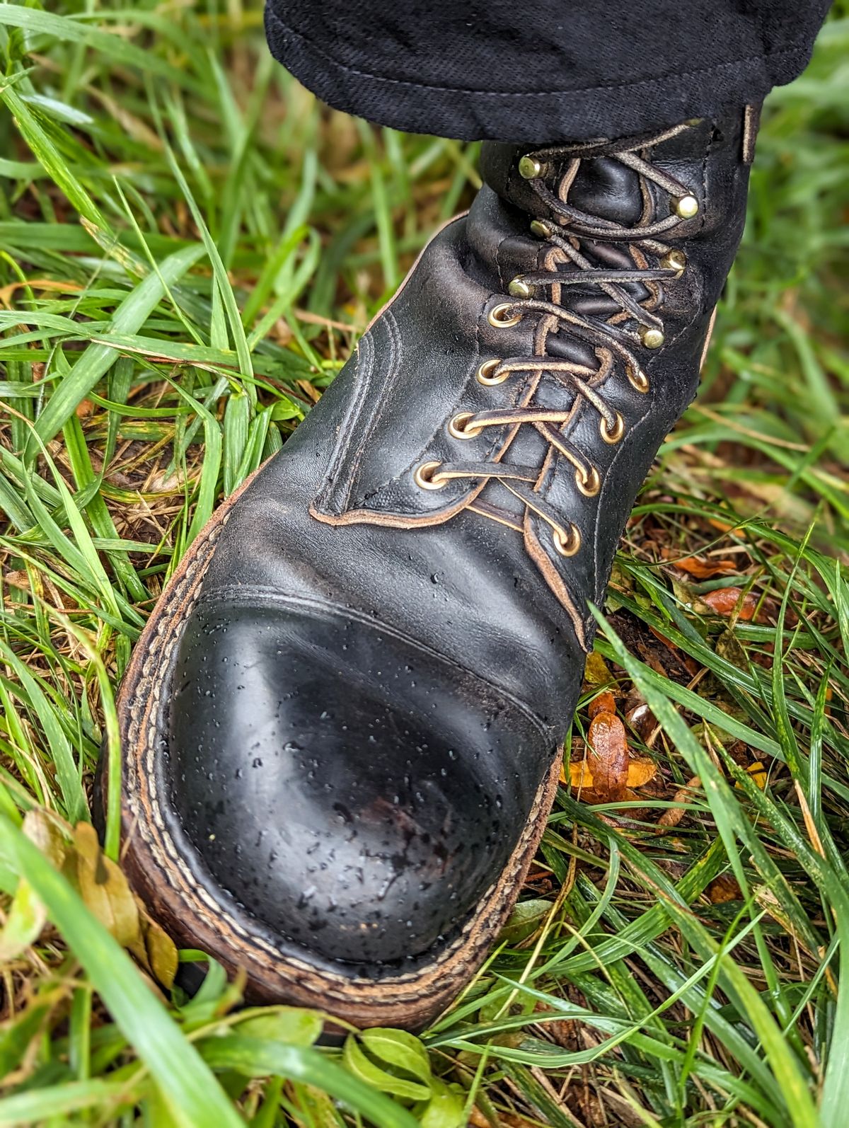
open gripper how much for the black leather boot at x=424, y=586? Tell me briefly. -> Probably around 4.4 in.
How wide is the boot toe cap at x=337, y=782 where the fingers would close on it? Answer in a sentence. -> I'd say 4.2 in.
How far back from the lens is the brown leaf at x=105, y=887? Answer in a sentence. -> I'd say 13.8 in.
